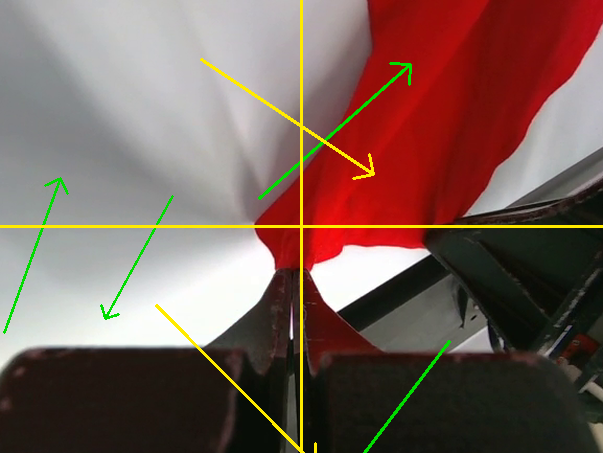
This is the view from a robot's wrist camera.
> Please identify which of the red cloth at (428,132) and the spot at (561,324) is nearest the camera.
The closer one is the spot at (561,324).
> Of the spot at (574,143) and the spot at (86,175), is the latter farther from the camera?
No.
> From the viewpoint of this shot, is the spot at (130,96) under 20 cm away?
Yes.
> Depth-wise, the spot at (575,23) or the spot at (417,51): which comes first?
Should be the spot at (417,51).
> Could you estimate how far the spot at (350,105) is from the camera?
It's about 15 cm away.
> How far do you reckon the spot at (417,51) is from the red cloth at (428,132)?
Approximately 4 cm.
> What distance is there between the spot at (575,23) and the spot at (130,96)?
Roughly 19 cm.
